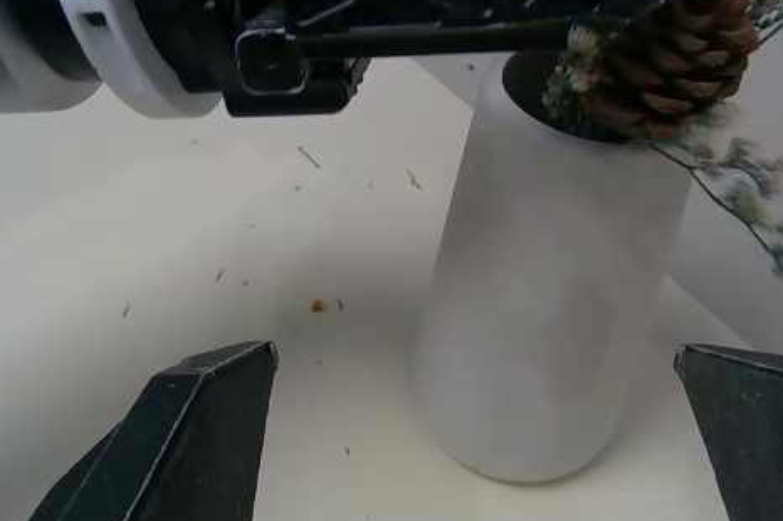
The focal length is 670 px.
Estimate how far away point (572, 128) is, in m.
0.167
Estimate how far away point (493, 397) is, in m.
0.225
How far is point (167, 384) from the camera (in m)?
0.074
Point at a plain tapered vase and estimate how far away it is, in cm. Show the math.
Location: (551, 318)
Opposite edges: (441, 245), (656, 299)
Apparent span = √((656 - 441)² + (299 - 245)²) = 222 px
Actual span ≈ 7.0 cm
Distance from the camera = focal length × actual span / apparent span = 670 × 7.0 / 222 = 21.1 cm
